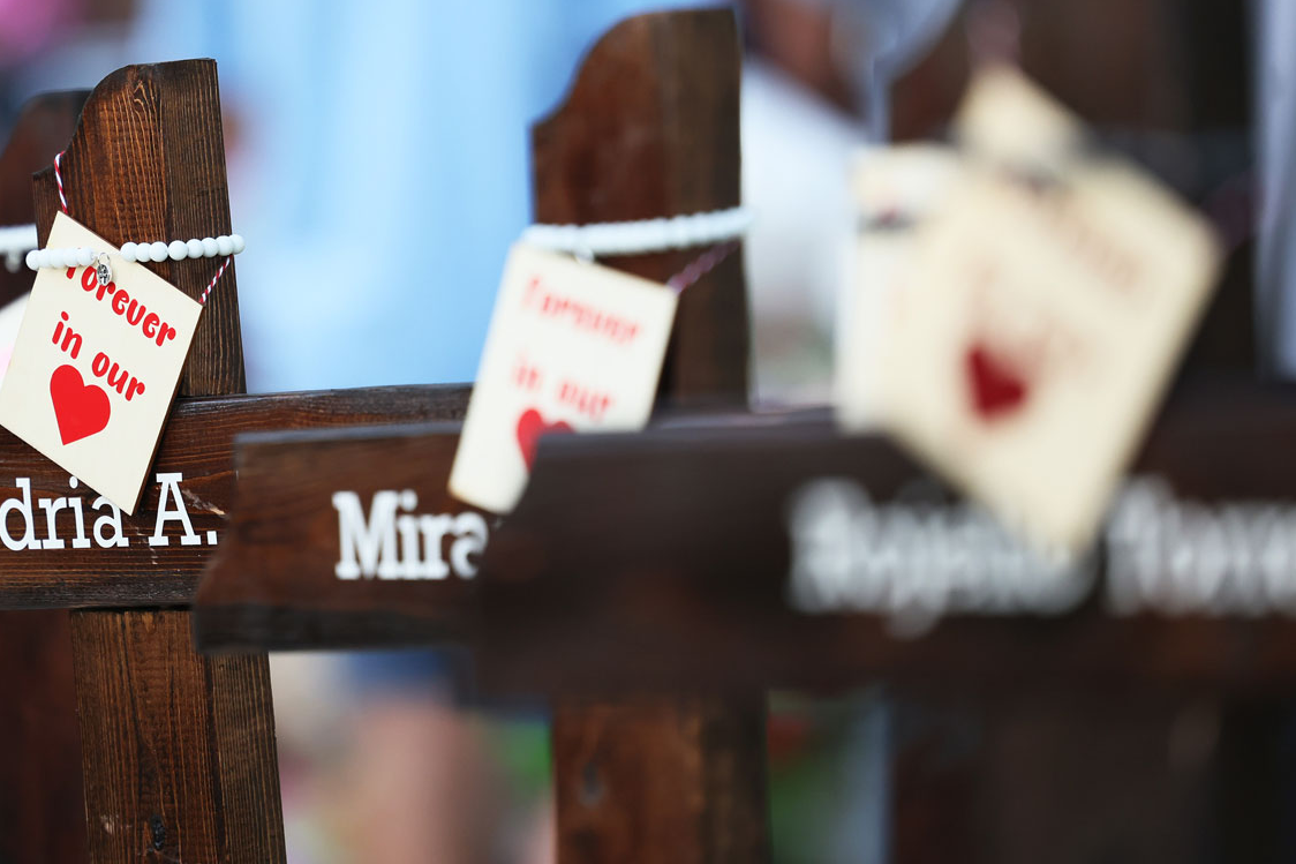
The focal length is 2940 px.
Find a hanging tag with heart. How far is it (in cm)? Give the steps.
Location: (1044, 332)
Edges: (996, 513), (1093, 157)
Size in pixels = sqrt((1093 - 996)^2 + (513 - 157)^2) = 369 px
True size: about 12.6 cm
Depth = focal length * true size / size in pixels = 2940 * 12.6 / 369 = 100.4 cm
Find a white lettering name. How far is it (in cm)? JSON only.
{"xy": [1132, 558], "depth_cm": 100.3}
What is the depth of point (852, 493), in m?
1.023
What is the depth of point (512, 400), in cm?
114.0
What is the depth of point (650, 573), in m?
1.039
